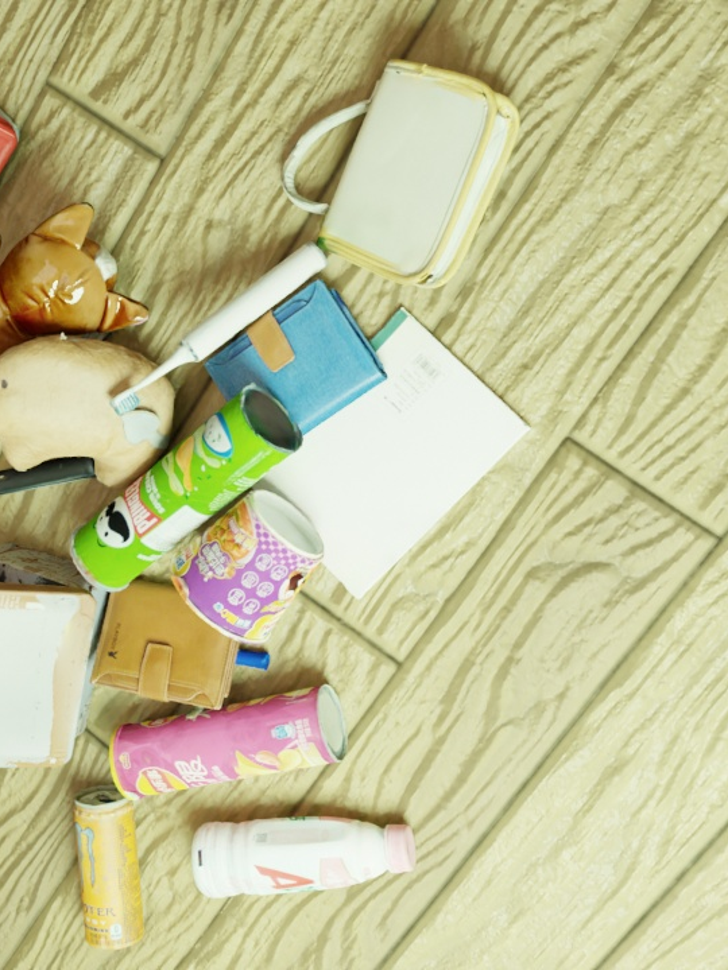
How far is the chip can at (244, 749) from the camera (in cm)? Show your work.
Opposite edges: (112, 767), (344, 722)
Real size across the line of sight ≈ 21.5 cm
Size in pixels = sqrt((344 - 112)^2 + (767 - 722)^2) = 236 px
Focal length ≈ 1240 px
Depth = focal length * real size / size in pixels = 1240 * 21.5 / 236 = 113.0 cm
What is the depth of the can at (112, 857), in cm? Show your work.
Opposite edges: (101, 785), (115, 949)
Real size across the line of sight ≈ 15.9 cm
Size in pixels = sqrt((115 - 101)^2 + (949 - 785)^2) = 165 px
Depth = focal length * real size / size in pixels = 1240 * 15.9 / 165 = 119.5 cm
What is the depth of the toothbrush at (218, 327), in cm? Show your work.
Opposite edges: (115, 411), (324, 249)
Real size across the line of sight ≈ 22.4 cm
Size in pixels = sqrt((324 - 115)^2 + (411 - 249)^2) = 264 px
Depth = focal length * real size / size in pixels = 1240 * 22.4 / 264 = 105.2 cm
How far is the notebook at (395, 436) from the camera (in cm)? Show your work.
Opposite edges: (496, 395), (325, 570)
Real size across the line of sight ≈ 21.0 cm
Size in pixels = sqrt((496 - 325)^2 + (570 - 395)^2) = 245 px
Depth = focal length * real size / size in pixels = 1240 * 21.0 / 245 = 106.3 cm
